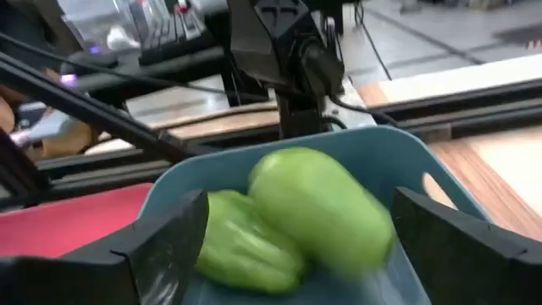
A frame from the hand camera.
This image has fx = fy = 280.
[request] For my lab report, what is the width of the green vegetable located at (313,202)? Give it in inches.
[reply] 2.3 in
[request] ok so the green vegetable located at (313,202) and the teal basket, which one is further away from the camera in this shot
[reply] the teal basket
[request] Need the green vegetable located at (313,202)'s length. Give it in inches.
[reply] 4.0 in
